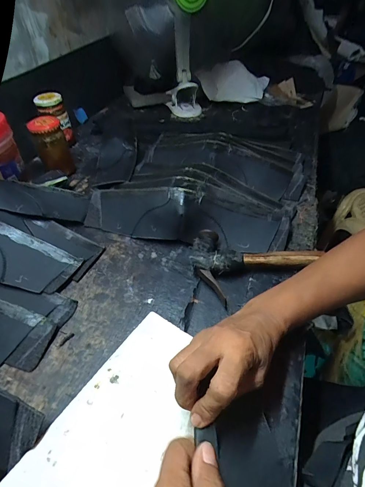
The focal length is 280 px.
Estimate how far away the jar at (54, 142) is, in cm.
56.5
